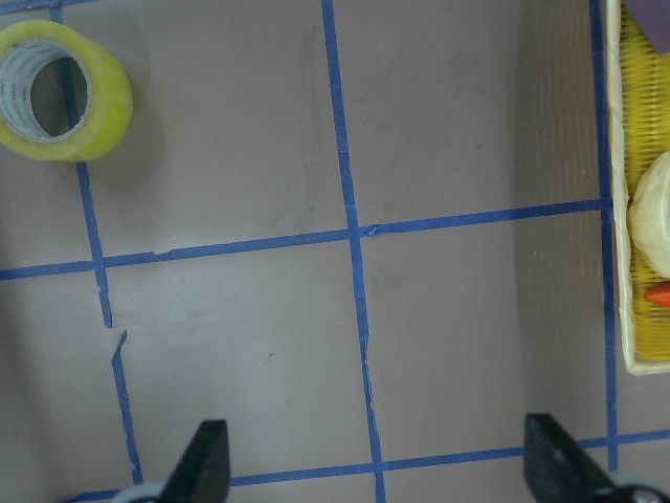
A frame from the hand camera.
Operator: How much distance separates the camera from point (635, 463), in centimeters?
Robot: 49.2
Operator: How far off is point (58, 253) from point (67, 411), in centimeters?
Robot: 16.2
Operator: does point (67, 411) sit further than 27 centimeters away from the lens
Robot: yes
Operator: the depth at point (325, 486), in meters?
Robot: 0.496
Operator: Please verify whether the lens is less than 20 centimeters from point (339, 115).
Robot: no
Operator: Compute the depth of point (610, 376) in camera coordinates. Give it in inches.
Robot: 18.9
